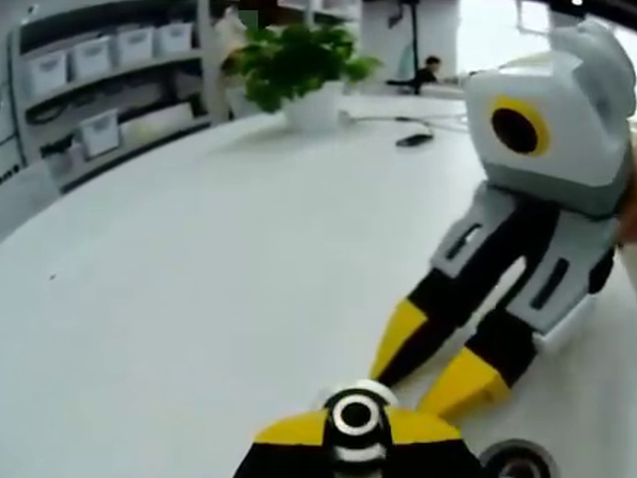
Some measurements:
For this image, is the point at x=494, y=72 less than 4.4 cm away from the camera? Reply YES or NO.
NO.
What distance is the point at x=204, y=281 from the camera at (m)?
Relative to the camera, the point at x=204, y=281 sits at a depth of 0.243 m.
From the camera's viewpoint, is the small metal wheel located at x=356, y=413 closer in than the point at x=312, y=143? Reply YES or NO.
YES.
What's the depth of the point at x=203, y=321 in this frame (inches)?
The depth of the point at x=203, y=321 is 8.0 in.
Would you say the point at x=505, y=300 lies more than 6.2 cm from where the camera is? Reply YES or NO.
YES.
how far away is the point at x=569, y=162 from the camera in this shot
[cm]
Seen from the camera, the point at x=569, y=162 lies at a depth of 9.0 cm.
